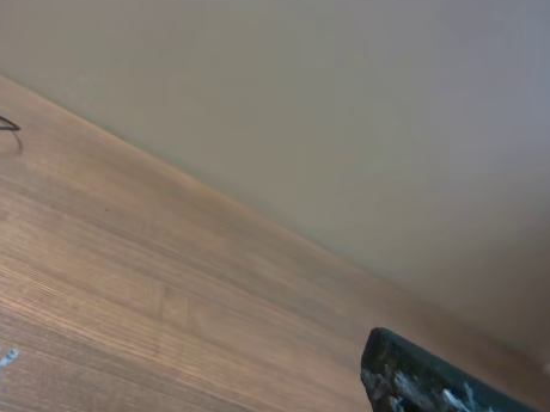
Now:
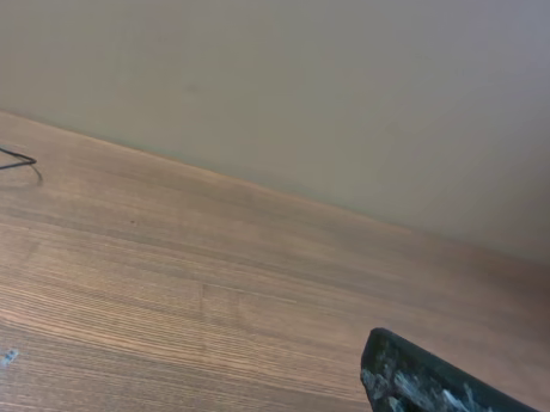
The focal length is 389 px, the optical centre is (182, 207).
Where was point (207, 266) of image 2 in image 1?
[172, 269]
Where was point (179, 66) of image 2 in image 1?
[182, 67]
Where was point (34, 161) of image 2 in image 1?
[17, 128]
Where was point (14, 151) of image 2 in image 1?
out of view
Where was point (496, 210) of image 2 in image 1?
[441, 267]
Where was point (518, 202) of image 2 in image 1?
[460, 263]
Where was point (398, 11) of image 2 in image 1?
[395, 65]
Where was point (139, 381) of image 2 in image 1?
[89, 371]
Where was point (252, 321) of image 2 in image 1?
[207, 331]
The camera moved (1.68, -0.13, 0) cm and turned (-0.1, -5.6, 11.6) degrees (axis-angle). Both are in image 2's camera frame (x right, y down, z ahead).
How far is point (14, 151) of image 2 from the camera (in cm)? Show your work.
Match in image 1: out of view, so can't triangulate
Depth ≈ 49.7 cm
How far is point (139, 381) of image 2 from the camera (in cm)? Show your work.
Match in image 1: (89, 371)
Lens distortion: small
Corrected for the turn = (89, 371) rotated by (0.1, 5.6, -11.6) degrees = (162, 379)
Disparity in x = 162 − 139 = 23 px
Pixels from centre = 162 − 182 = -20 px
Depth = (focal length × move right − pixels from centre × move ahead) / disparity = (389 × 1.68 − (-20) × 0) / 23 = (653.52 − 0) / 23 = 653.52 / 23 = 28.4 cm
